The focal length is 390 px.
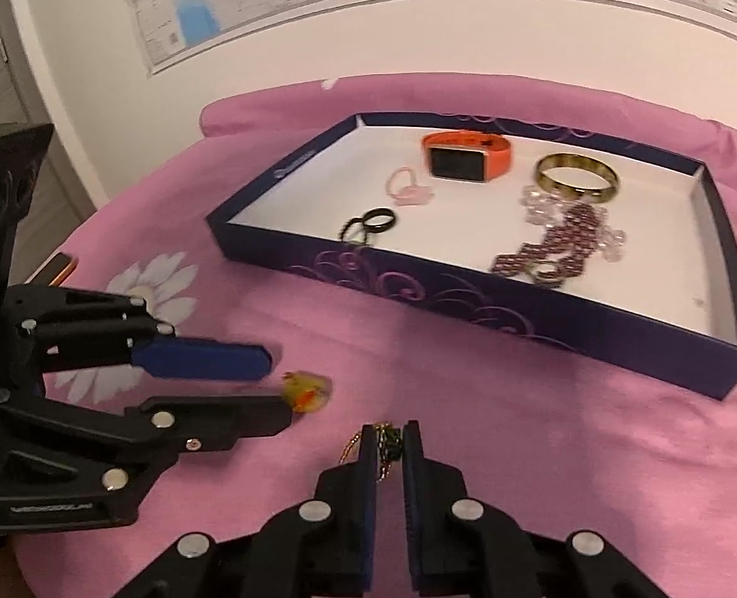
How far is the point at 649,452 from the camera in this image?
4.16 inches

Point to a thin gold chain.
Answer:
(384, 451)

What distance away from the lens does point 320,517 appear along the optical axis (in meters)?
0.073

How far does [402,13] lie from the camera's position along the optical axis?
338mm

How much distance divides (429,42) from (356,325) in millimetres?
341

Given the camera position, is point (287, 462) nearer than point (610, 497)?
No

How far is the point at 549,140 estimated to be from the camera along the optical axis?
10.08 inches

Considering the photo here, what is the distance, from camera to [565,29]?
263 mm

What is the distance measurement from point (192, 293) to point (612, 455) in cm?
24.2

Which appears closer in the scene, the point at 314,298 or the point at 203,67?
the point at 314,298

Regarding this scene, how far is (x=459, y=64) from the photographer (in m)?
0.349

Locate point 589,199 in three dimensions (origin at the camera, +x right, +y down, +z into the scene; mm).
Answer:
(137, -66, 211)

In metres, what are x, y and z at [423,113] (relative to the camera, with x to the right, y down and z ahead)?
(0.045, -0.159, 0.302)

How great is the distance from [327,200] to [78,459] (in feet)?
0.758

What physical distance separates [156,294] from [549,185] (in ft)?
0.898

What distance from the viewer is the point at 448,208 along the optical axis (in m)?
0.237

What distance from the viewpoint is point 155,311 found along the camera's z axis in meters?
0.228

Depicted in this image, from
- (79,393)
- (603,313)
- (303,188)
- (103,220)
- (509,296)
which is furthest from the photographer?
(103,220)
